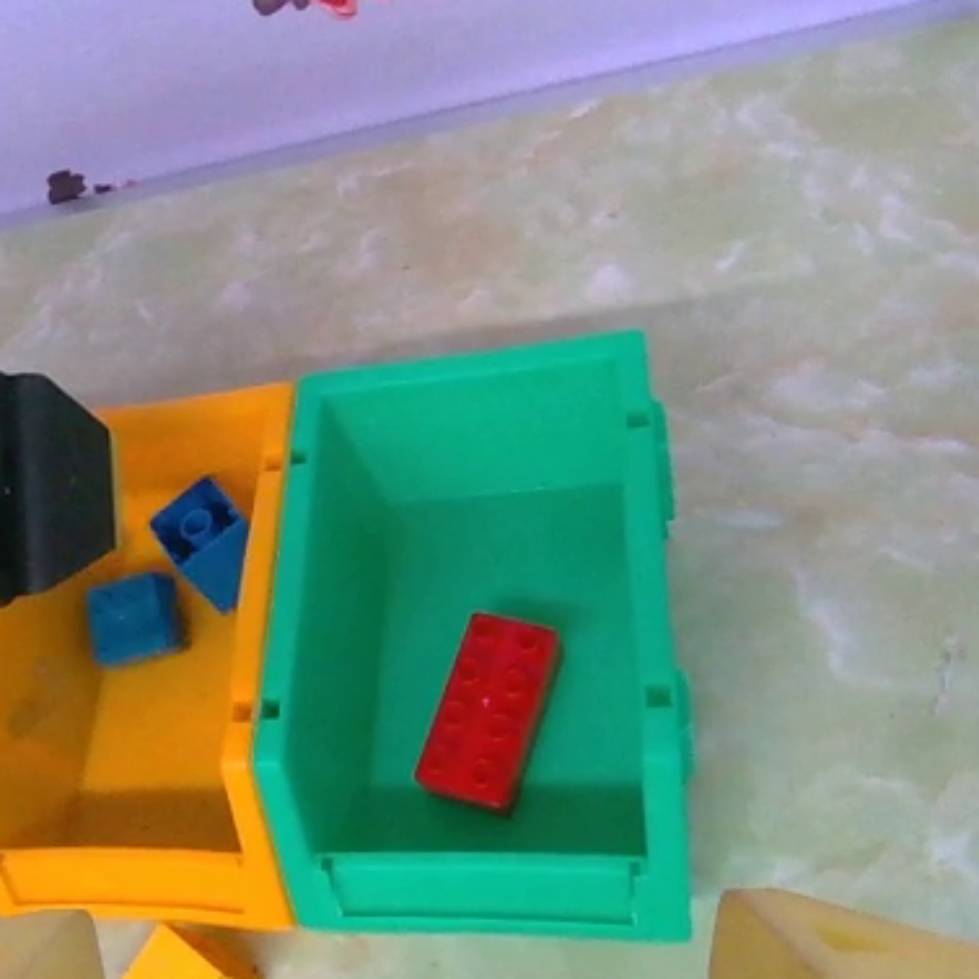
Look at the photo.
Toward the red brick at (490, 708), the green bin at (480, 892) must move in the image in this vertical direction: up.
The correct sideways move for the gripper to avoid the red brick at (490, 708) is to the left.
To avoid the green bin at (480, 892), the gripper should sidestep left.
